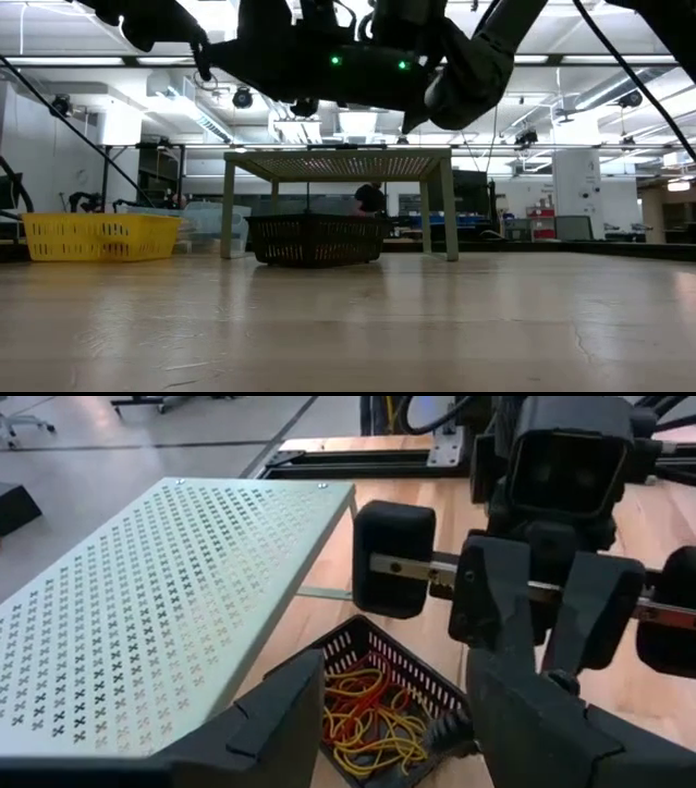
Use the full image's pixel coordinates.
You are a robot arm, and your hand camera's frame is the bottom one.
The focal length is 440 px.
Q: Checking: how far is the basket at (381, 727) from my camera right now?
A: 38.7 centimeters
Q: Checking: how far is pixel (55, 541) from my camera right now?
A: 260.6 centimeters
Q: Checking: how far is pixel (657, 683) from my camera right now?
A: 37.8 centimeters
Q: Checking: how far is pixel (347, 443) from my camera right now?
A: 86.1 centimeters
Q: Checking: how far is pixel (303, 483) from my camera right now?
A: 44.1 centimeters
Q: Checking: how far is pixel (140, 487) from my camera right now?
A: 303.2 centimeters
